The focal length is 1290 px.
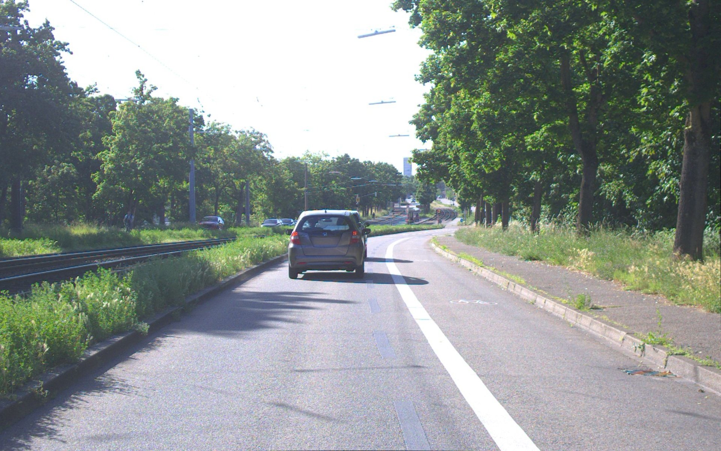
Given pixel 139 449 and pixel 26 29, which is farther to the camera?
pixel 26 29

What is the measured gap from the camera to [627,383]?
1150 cm

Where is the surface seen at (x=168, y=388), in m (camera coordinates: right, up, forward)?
(-1.60, -1.40, 10.82)

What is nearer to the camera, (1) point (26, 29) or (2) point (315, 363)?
(2) point (315, 363)

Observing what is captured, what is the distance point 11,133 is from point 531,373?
175 ft

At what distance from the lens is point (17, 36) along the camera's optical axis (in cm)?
5733

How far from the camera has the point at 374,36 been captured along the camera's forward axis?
5144cm

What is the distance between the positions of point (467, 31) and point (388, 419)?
2490 cm

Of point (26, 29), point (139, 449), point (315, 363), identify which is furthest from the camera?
point (26, 29)

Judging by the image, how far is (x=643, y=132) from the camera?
4250 centimetres

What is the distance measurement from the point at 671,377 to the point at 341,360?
10.4ft

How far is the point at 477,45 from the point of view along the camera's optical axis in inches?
1473

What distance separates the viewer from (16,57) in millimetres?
54875

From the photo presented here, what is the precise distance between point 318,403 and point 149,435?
1776 mm

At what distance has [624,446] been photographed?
8.39m

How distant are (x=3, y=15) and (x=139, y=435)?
54.6 metres

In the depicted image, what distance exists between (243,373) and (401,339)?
3616mm

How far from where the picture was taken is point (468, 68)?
34817 millimetres

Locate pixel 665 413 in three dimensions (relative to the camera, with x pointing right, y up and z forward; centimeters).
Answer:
(236, -147, 988)

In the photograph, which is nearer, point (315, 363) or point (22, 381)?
point (22, 381)

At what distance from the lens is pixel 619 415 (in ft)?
32.0

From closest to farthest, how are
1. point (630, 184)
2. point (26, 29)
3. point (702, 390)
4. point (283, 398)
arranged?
point (283, 398), point (702, 390), point (630, 184), point (26, 29)

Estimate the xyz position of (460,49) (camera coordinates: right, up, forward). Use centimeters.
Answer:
(291, 483, 3647)
